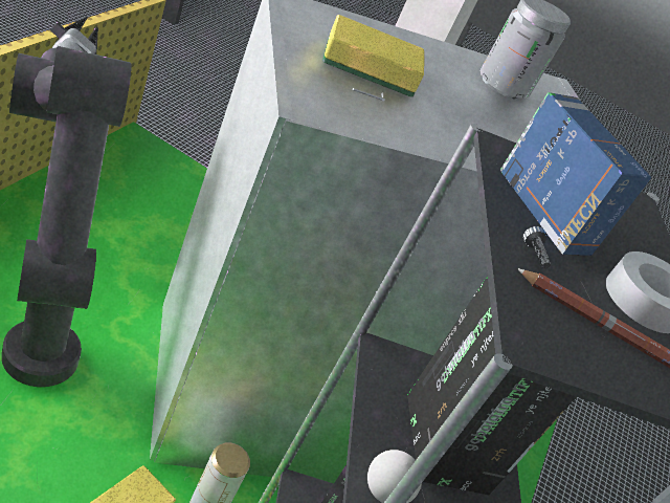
closest between the jar at (525, 48) and the pencil at (628, 334) = the pencil
the pencil at (628, 334) / the box at (573, 174) distance = 112 millimeters
distance camera to the point at (250, 368) = 1012 millimeters
distance from the jar at (525, 48) to the bolt at (537, 242) = 544 millimeters
nearer the camera, the point at (252, 447) or the bolt at (537, 242) = the bolt at (537, 242)
